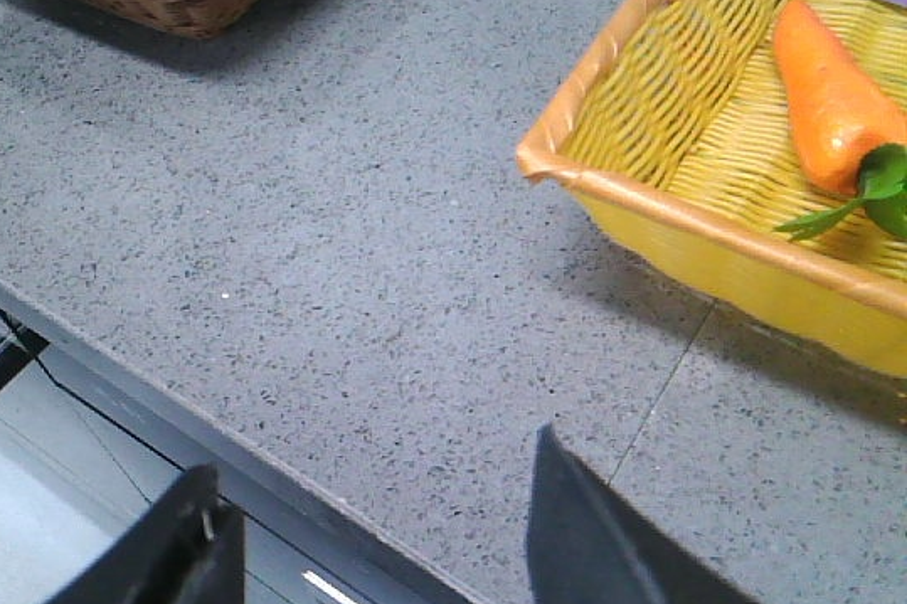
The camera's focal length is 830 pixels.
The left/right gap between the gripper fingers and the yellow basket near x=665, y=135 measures 12.5 cm right.
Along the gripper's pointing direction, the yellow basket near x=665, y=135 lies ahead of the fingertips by 26.3 cm.
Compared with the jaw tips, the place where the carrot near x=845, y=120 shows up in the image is higher.
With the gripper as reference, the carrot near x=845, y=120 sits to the right.
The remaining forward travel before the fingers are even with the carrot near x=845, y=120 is 23.3 cm.
